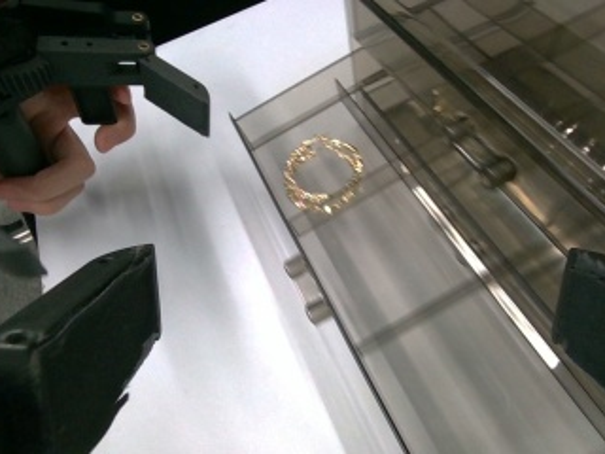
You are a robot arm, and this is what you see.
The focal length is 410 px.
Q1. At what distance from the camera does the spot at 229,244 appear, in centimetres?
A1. 26.7

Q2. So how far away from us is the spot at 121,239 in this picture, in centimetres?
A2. 29.0

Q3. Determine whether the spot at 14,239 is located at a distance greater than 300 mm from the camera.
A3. no

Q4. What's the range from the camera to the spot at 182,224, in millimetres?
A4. 284

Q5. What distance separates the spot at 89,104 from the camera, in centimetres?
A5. 21.9

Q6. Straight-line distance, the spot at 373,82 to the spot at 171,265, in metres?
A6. 0.174

